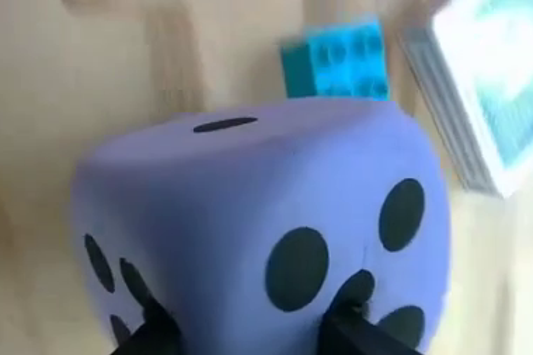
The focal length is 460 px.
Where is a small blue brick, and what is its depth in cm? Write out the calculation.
Position in the image: (333, 62)
Edges: (283, 73), (384, 58)
Span in the image = sqrt((384 - 283)^2 + (73 - 58)^2) = 102 px
Physical span ≈ 3.7 cm
Depth = focal length * physical span / span in the image = 460 * 3.7 / 102 = 16.7 cm
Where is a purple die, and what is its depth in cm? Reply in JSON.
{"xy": [261, 212], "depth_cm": 8.5}
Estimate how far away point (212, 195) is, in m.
0.086
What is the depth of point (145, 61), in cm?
15.7
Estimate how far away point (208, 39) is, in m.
0.163
